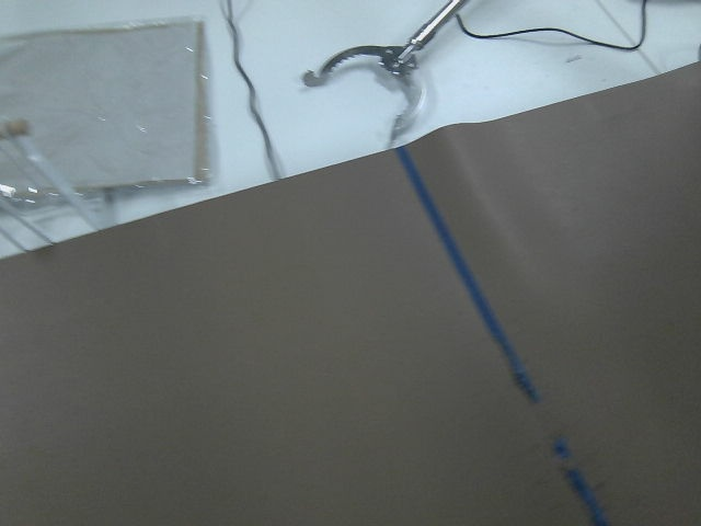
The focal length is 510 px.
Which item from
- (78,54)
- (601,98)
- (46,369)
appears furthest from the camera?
(78,54)

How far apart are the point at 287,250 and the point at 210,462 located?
18.3 cm

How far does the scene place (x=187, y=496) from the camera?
0.371 metres

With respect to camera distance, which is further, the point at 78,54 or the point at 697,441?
the point at 78,54

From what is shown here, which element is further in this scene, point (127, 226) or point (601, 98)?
point (601, 98)

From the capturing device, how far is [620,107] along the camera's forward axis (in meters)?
0.500

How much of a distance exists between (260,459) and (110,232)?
0.816 feet

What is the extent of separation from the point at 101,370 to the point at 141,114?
0.294 metres

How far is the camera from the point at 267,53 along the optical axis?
2.008ft

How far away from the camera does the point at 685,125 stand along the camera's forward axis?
48.7 centimetres

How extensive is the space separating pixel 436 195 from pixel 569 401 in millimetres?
206

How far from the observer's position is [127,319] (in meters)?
0.433

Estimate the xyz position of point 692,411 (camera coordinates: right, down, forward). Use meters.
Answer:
(0.253, 0.108, 0.375)

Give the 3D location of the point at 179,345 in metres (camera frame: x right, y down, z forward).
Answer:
(-0.142, 0.066, 0.421)

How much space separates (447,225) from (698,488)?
0.878 feet

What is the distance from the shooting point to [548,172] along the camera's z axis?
473 millimetres

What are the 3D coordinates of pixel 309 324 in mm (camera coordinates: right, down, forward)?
(-34, 49, 422)

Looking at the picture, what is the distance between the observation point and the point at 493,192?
467 millimetres

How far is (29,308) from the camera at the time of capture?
1.451 ft

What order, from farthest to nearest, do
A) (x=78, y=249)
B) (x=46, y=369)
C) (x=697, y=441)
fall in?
(x=78, y=249) → (x=46, y=369) → (x=697, y=441)

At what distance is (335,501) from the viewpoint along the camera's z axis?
365mm

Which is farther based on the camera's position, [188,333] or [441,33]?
[441,33]

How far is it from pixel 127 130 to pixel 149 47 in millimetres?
128
